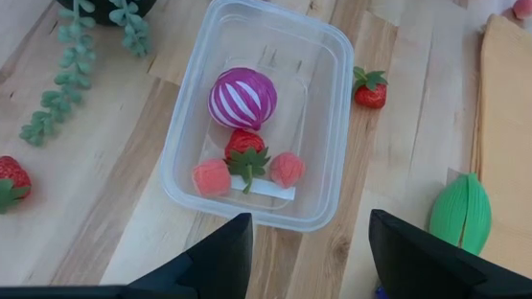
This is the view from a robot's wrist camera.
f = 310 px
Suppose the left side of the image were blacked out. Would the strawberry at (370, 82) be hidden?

no

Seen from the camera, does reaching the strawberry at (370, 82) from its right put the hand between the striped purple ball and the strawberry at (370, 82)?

no

